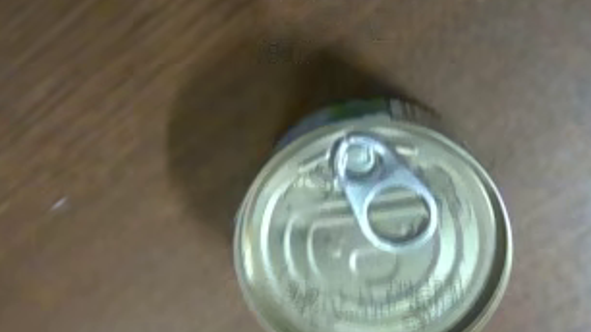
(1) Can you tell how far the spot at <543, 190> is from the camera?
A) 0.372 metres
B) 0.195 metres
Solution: B) 0.195 metres
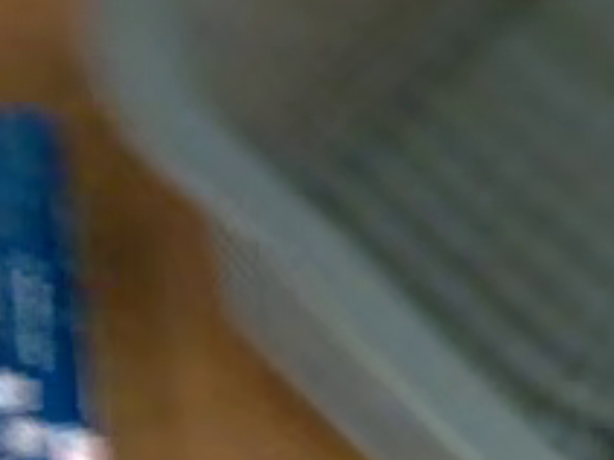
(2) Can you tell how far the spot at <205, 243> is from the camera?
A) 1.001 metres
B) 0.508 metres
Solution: B) 0.508 metres
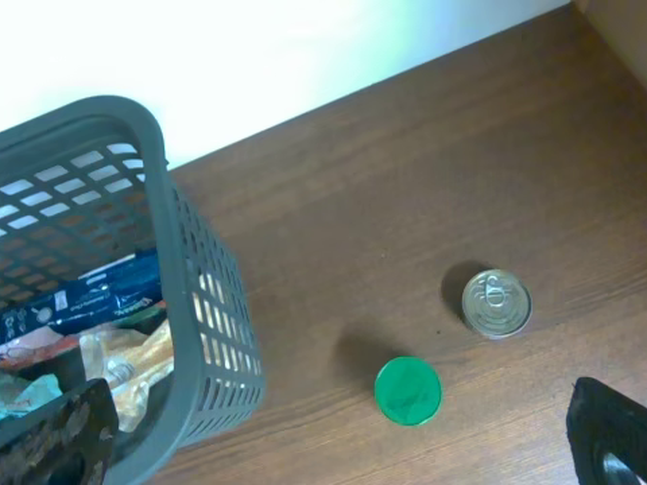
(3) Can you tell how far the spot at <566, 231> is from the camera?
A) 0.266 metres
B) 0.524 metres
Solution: B) 0.524 metres
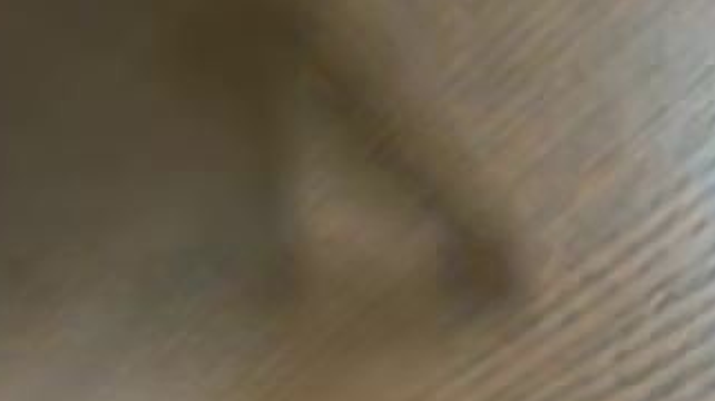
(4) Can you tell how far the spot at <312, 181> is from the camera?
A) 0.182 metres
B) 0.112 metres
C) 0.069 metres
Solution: B) 0.112 metres
